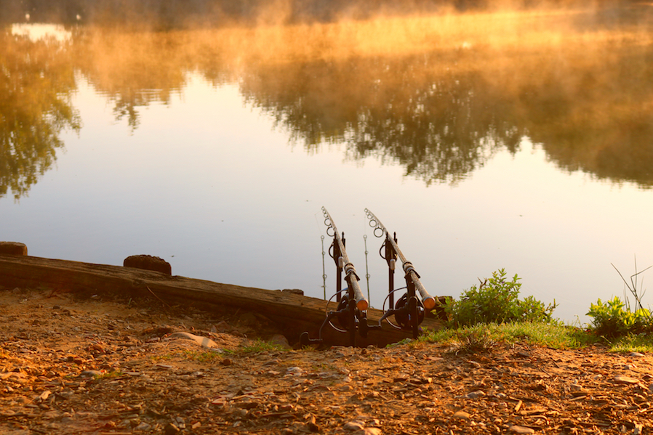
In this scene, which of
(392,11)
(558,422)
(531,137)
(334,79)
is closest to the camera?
(558,422)

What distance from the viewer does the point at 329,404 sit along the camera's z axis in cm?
335

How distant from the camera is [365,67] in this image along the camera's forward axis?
32.2 meters

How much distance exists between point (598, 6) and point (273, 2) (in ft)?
70.3

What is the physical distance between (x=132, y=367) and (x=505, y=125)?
18955 millimetres

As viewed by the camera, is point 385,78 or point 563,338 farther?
point 385,78

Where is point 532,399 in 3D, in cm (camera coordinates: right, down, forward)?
(115, 101, 336)

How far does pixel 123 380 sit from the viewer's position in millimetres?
3740

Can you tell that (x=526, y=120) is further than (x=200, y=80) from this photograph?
No

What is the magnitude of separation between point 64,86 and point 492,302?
2540 cm

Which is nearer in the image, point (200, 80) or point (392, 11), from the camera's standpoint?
point (200, 80)

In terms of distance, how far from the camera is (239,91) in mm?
26391

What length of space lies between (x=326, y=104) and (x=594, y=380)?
21237mm

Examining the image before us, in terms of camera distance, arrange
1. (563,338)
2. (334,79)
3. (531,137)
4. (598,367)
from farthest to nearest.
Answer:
(334,79)
(531,137)
(563,338)
(598,367)

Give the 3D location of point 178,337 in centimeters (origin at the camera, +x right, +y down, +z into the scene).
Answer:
(-120, 97, 489)

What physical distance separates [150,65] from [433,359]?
34.0m

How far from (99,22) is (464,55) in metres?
26.5

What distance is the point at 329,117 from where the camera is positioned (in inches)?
861

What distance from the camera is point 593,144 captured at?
18.1 m

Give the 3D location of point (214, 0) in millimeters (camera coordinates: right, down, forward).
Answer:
(-7411, -14342, 39906)

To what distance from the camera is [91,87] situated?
26.9m

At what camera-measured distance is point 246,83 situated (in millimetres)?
28219

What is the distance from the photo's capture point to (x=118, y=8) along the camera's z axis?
146 feet
